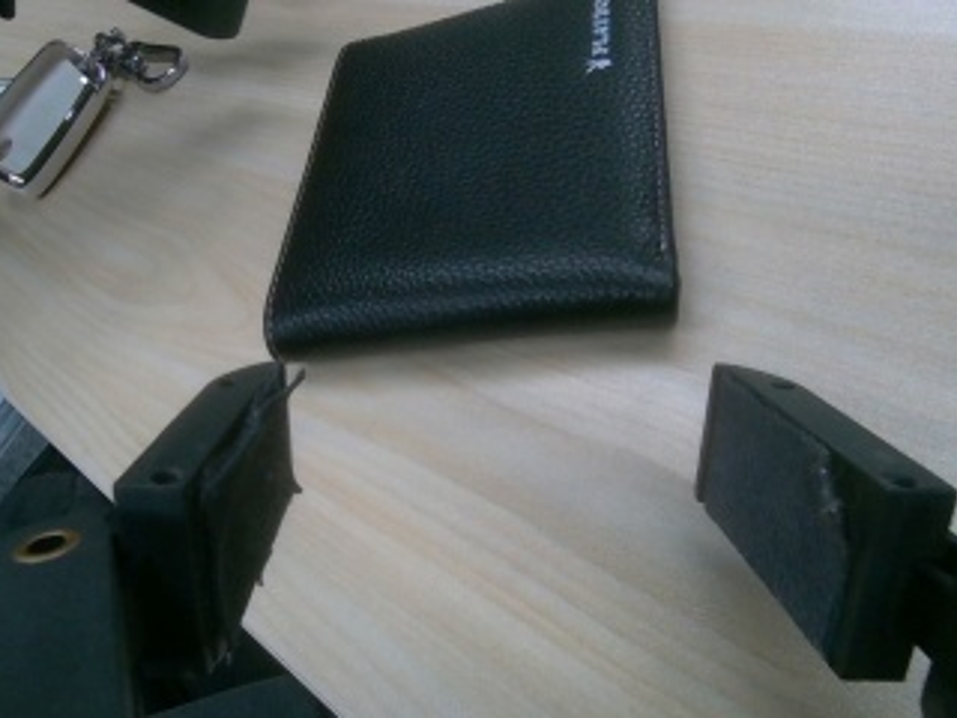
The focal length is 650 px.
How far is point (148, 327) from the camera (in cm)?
21.1
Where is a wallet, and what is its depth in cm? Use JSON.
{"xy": [482, 210], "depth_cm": 15.3}
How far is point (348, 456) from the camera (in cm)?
16.0
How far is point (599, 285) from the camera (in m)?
0.134
